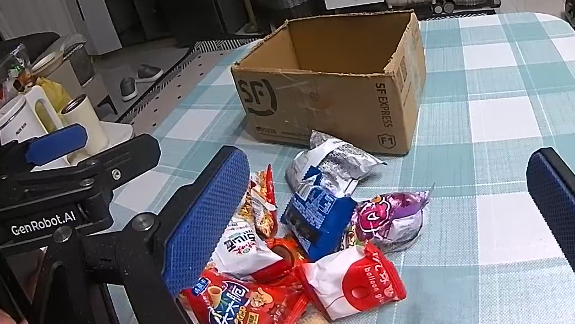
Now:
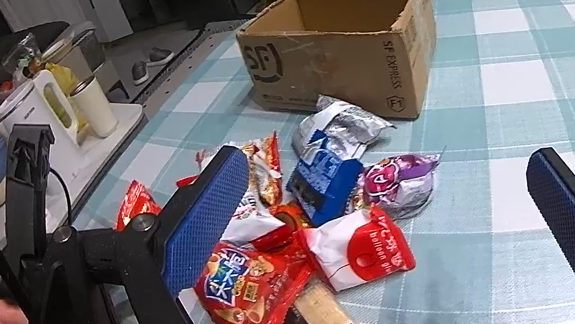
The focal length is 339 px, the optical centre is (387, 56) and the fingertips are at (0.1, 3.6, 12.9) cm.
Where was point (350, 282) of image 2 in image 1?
[345, 312]
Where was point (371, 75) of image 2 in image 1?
[363, 114]
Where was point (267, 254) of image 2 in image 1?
[265, 285]
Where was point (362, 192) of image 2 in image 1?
[356, 228]
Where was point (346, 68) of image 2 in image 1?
[339, 106]
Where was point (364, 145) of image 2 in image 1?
[356, 181]
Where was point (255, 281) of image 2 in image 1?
[255, 312]
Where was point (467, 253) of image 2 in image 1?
[456, 284]
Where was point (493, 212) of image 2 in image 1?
[480, 246]
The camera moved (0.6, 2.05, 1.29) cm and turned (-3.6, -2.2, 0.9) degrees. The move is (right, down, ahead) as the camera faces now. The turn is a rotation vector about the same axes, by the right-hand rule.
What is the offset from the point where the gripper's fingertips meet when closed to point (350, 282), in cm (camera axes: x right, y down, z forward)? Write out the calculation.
In image 1: (345, 312)
Lens distortion: too large to triangulate
Estimated depth ≈ 20.2 cm
Right of the camera ≈ -2.7 cm
Down from the camera ≈ 16.3 cm
Offset = (right, down, depth) - fingertips = (-2.7, 16.3, 20.2) - (0.1, 3.6, 12.9) = (-2.8, 12.7, 7.3) cm
Between the fingers? no
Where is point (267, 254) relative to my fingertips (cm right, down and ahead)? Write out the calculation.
In image 1: (265, 285)
Lens distortion: too large to triangulate
Estimated depth ≈ 20.9 cm
Right of the camera ≈ -9.0 cm
Down from the camera ≈ 14.7 cm
Offset = (right, down, depth) - fingertips = (-9.0, 14.7, 20.9) - (0.1, 3.6, 12.9) = (-9.1, 11.1, 8.0) cm
Between the fingers? no
